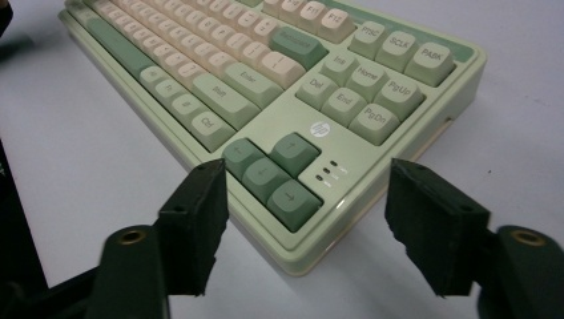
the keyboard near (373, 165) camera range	5 inches
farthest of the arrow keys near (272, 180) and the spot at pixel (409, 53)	The spot at pixel (409, 53)
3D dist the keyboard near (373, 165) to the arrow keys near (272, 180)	2 inches
